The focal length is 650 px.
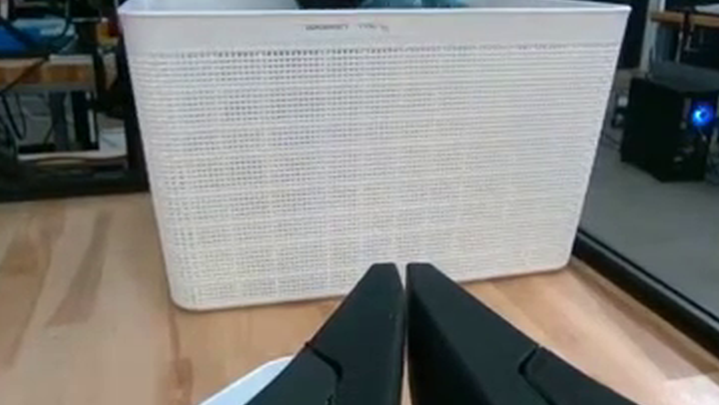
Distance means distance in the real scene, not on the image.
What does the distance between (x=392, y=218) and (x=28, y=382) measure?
266mm

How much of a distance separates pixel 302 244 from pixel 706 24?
137.19 inches

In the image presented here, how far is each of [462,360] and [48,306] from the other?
0.487 m

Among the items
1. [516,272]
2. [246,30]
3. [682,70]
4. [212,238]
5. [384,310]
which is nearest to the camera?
[384,310]

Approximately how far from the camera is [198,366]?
0.422 m

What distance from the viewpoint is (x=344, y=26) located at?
418 millimetres

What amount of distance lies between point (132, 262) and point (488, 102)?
329mm

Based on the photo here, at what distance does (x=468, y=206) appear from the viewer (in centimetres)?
50.4

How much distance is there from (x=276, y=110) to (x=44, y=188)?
40.7cm

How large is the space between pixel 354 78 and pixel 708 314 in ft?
0.976

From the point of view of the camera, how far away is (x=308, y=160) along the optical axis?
45.2 centimetres

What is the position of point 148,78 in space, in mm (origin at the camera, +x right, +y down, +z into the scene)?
(-131, -77, 403)

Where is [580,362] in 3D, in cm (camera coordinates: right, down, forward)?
(14.6, 10.5, 43.2)

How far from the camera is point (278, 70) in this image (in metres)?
0.419

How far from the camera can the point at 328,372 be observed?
0.230 ft

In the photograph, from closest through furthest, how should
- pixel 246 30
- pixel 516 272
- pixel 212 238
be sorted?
pixel 246 30 < pixel 212 238 < pixel 516 272

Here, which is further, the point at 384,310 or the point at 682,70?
the point at 682,70

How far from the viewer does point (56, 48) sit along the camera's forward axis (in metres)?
1.691

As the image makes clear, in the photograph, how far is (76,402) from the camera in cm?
38.6

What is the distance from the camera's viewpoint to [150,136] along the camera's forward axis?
0.422 m

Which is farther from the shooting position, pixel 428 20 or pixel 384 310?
pixel 428 20

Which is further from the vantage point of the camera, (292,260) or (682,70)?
(682,70)

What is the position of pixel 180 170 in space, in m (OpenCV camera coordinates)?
(-0.119, -0.021, 0.432)
